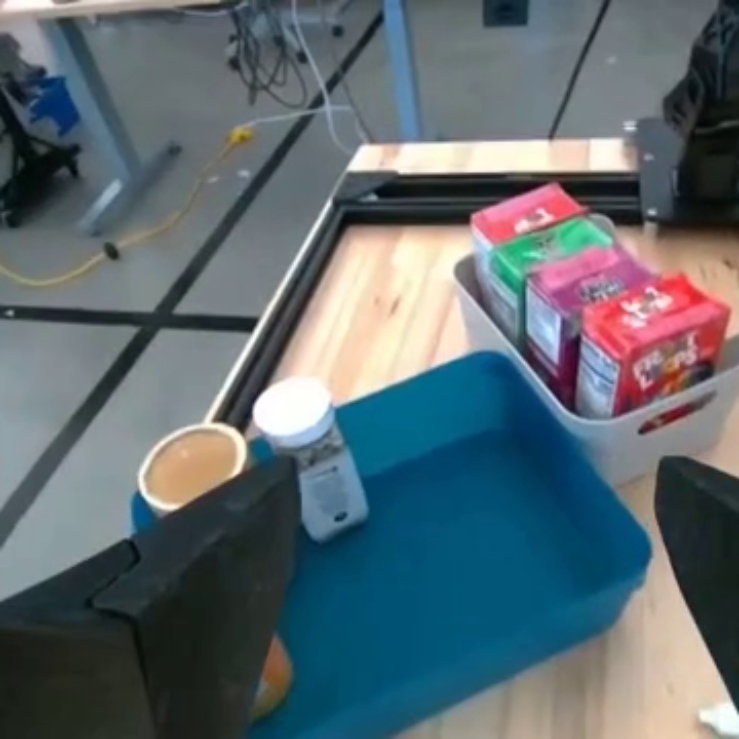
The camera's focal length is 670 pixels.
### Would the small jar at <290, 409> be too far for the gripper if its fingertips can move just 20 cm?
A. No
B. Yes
B

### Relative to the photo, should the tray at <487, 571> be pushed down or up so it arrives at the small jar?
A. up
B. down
A

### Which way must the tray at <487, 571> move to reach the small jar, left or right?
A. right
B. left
B

